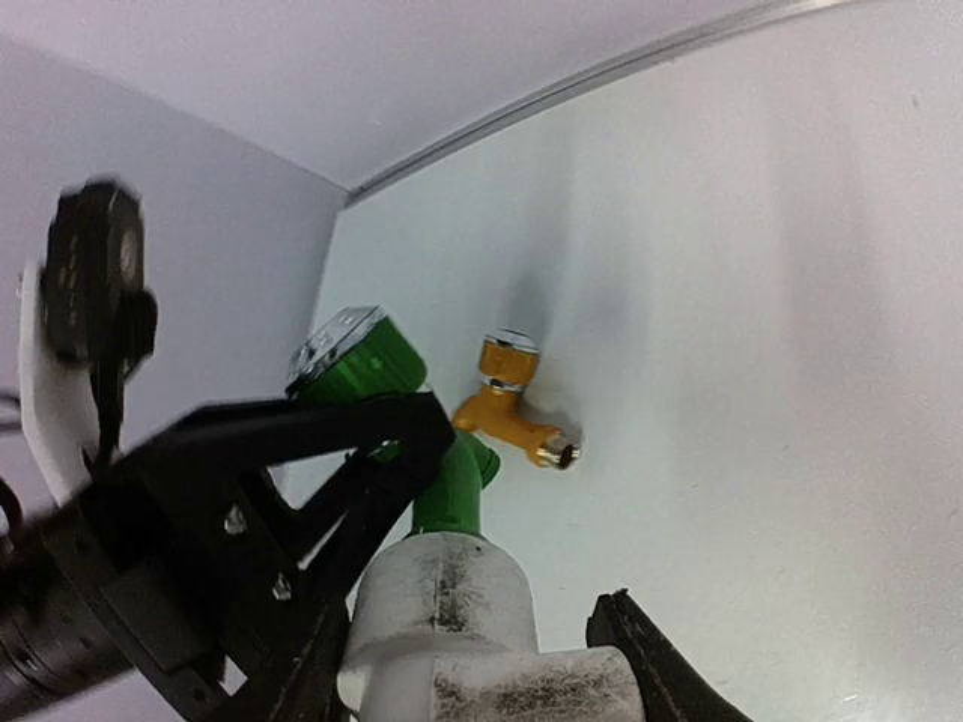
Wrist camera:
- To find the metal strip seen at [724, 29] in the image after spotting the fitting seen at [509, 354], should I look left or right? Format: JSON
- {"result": "right"}
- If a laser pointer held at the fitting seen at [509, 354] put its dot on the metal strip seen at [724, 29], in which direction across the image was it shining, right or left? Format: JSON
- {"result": "right"}
